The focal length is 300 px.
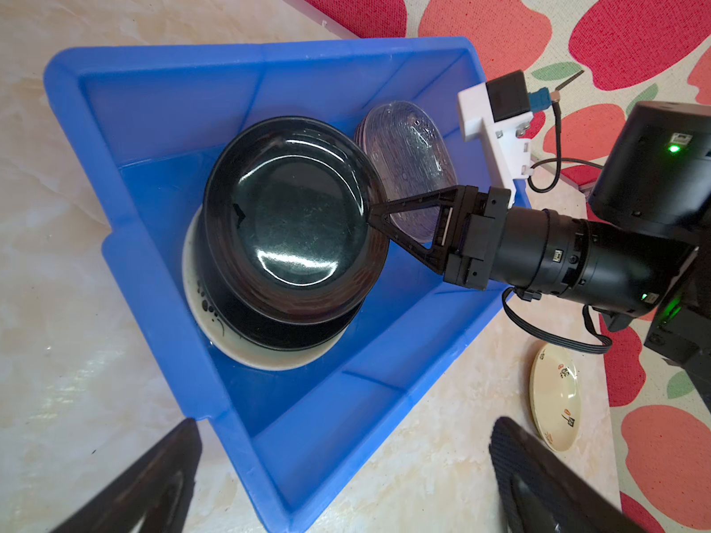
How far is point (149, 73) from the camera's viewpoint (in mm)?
146

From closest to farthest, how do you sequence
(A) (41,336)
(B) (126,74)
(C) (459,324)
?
(B) (126,74) → (A) (41,336) → (C) (459,324)

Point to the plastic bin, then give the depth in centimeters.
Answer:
(148, 258), 13.4 centimeters

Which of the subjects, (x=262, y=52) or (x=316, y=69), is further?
(x=316, y=69)

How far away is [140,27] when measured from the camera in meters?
0.230

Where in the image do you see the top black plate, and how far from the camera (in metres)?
[292, 220], 0.228 metres

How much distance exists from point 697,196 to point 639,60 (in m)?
0.422

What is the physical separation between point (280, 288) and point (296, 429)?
100 mm

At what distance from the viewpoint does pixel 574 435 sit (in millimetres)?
491

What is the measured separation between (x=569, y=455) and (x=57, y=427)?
2.162 feet

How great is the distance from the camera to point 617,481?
591 millimetres

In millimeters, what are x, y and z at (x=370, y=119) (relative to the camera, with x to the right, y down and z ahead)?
(15, -138, 296)

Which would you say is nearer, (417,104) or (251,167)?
(251,167)

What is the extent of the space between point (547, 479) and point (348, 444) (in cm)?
13.8

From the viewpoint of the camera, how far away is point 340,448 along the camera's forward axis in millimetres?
187

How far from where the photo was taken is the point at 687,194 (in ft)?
0.534

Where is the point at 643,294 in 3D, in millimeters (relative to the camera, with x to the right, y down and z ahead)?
(184, 16, 196)

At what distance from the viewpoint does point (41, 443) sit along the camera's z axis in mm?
173

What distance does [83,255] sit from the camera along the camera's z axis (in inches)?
7.64
